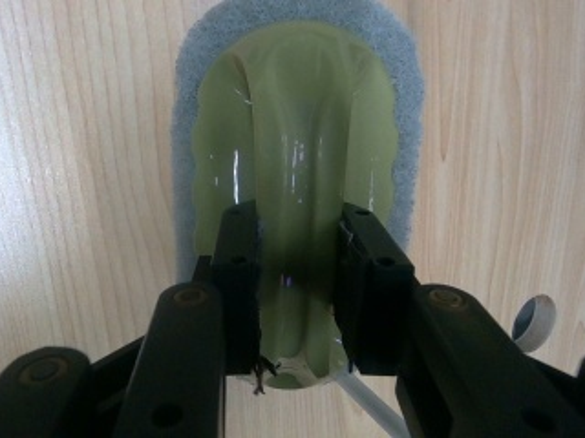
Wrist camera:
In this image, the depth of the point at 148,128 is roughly 6.9 in.
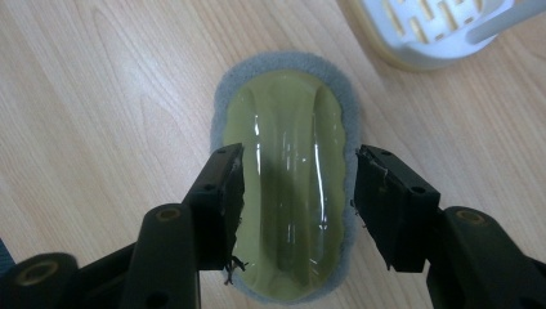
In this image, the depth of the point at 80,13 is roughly 6.6 in.
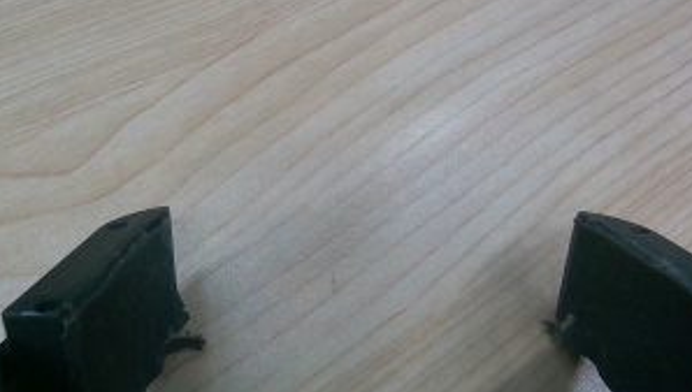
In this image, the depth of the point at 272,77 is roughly 5.2 in.
